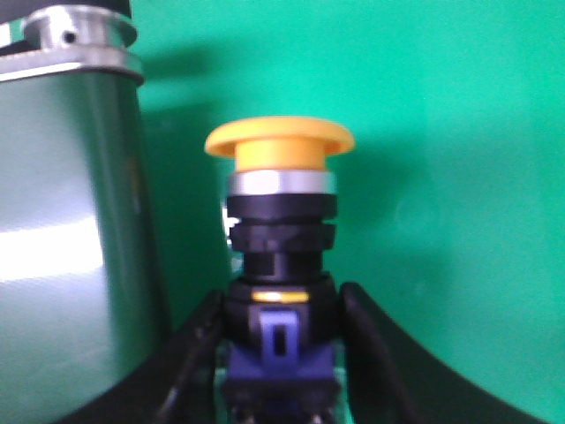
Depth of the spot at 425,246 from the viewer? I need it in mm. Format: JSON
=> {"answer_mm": 173}
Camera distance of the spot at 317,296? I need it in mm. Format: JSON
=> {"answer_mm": 103}
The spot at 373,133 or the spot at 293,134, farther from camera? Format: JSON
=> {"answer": "spot at 373,133"}
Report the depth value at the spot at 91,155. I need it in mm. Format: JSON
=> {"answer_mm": 107}
